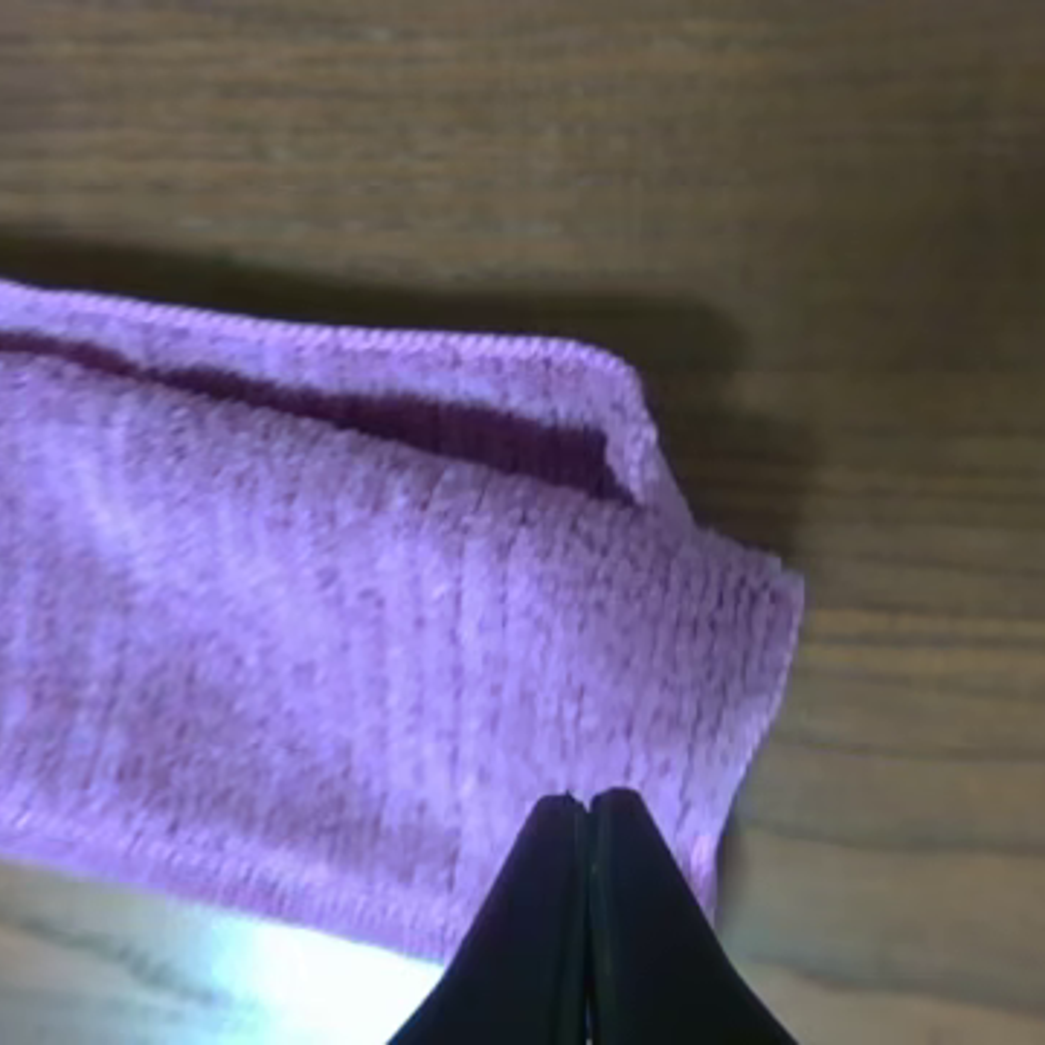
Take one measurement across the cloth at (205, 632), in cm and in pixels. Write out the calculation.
Real size ≈ 10.4 cm
Edges: (177, 891), (240, 317)
Size in the image = sqrt((240 - 177)^2 + (891 - 317)^2) = 577 px
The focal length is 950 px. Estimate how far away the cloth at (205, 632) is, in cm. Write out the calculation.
Depth = focal length * real size / size in the image = 950 * 10.4 / 577 = 17.1 cm
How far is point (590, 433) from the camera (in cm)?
16.0
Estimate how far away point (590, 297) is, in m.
0.168
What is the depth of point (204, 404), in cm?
16.4
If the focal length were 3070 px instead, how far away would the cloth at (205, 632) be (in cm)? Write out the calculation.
Depth = focal length * real size / size in the image = 3070 * 10.4 / 577 = 55.3 cm
